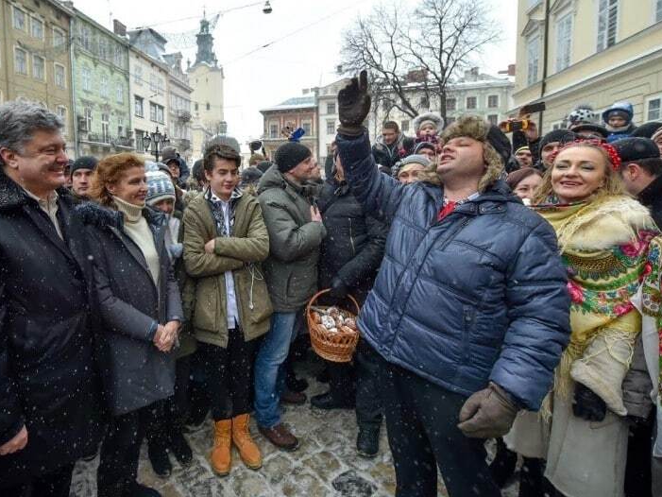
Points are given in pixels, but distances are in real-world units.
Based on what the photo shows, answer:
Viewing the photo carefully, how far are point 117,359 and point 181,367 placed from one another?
0.80m

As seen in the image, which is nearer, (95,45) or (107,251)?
(107,251)

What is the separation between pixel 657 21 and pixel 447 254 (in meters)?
13.8

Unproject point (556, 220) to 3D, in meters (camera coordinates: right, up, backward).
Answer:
(1.23, 0.15, -2.33)

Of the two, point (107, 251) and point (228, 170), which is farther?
point (228, 170)

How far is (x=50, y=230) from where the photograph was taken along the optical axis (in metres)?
1.96

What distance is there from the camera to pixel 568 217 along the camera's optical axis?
226cm

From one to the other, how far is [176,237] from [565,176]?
256 cm

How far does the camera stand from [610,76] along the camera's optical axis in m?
13.0

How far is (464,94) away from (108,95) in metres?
40.3

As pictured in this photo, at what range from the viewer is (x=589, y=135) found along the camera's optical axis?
3976 millimetres

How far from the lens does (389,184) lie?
2.52 m

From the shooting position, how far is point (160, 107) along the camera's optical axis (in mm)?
48291

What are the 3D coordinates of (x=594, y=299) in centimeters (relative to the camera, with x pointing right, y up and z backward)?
(130, -25, -211)

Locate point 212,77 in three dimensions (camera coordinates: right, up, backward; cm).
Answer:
(-1818, 2637, -6509)

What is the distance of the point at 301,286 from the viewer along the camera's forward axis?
11.0ft

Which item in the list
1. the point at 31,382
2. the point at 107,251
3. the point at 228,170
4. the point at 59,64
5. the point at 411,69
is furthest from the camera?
the point at 59,64

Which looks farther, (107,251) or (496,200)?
(107,251)

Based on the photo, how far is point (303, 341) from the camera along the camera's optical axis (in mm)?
4586

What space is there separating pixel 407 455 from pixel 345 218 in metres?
1.84

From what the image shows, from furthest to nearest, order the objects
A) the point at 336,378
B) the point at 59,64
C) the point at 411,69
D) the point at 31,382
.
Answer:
the point at 59,64
the point at 411,69
the point at 336,378
the point at 31,382

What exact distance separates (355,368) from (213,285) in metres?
1.52

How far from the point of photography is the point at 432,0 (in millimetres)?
23918
